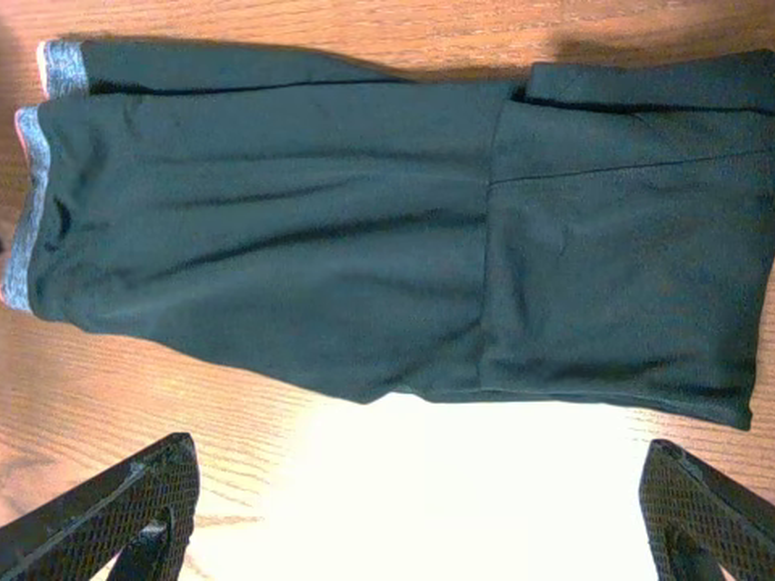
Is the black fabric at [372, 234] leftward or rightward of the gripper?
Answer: From what I can see, left.
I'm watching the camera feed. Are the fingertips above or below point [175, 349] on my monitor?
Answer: The fingertips appear below point [175, 349] in the 2D image.
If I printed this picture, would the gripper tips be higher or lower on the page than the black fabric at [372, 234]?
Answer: The gripper tips are lower in the picture.
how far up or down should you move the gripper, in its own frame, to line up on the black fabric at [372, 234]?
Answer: Go 1.0 inches down.
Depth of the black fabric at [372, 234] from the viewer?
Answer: That's 11.9 inches.
